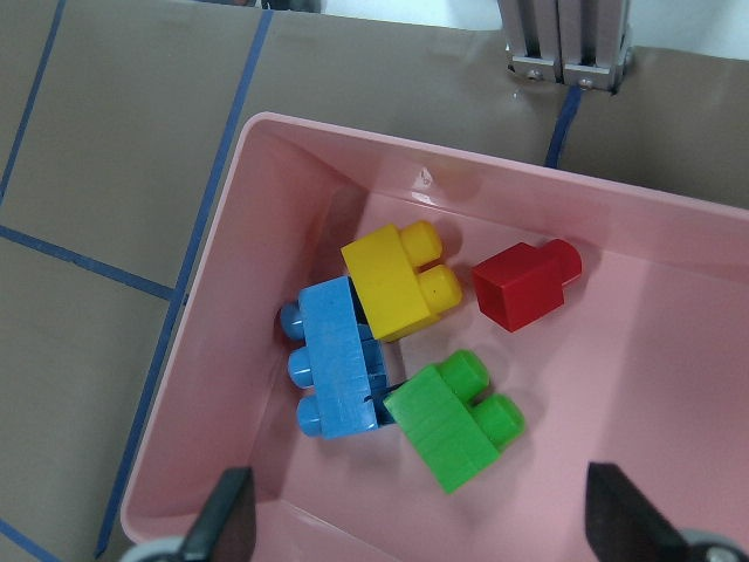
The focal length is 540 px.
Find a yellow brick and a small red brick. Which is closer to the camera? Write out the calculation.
Yellow brick: at (397, 281), depth ≈ 32.7 cm
Small red brick: at (524, 286), depth ≈ 29.0 cm
Comparison: 29.0 < 32.7
Closer to the camera: small red brick
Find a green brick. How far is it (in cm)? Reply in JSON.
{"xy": [451, 424], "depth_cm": 30.3}
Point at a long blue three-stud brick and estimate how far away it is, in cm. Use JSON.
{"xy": [337, 357], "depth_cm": 33.4}
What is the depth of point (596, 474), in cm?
13.8
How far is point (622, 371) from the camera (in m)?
0.308
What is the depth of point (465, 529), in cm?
32.8
